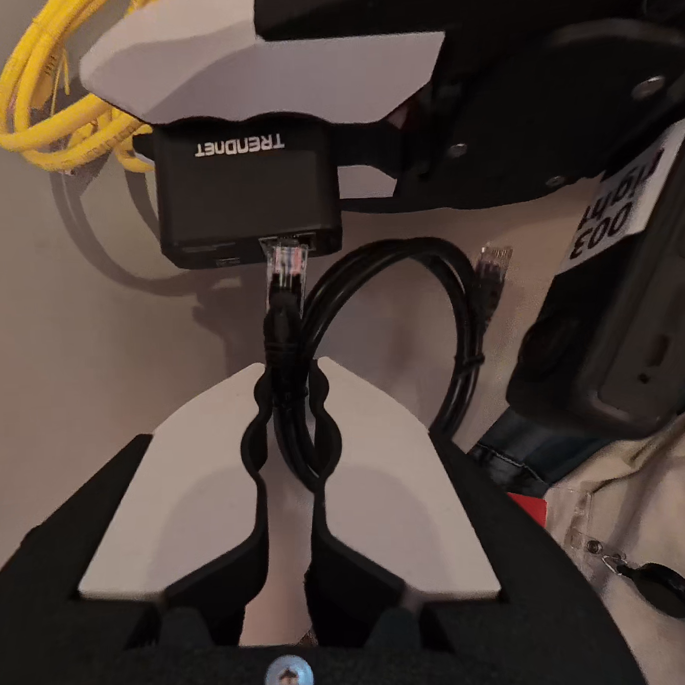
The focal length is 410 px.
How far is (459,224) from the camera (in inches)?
10.79

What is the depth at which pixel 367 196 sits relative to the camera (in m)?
0.165

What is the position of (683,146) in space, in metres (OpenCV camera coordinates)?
(0.078, -0.043, 0.113)

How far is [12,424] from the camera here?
0.692 ft

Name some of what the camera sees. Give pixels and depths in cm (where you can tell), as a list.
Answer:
- black switch (245, 193): 11.8 cm
- black ethernet cord (285, 341)
- yellow cord (60, 81)

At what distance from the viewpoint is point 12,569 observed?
5.5 cm

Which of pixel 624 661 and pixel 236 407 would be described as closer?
pixel 624 661

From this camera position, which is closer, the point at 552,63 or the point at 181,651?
the point at 181,651

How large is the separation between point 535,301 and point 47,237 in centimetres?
29.4

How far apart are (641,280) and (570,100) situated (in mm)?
48

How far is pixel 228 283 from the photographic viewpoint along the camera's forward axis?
24.1cm

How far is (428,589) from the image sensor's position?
2.37 inches

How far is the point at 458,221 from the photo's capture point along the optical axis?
274 mm

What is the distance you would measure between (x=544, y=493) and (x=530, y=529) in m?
0.305

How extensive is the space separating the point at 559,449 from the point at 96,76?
1.213 feet

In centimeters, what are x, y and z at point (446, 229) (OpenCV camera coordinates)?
(6.1, -6.5, 27.2)

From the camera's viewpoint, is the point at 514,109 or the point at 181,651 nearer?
the point at 181,651

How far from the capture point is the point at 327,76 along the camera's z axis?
109 millimetres
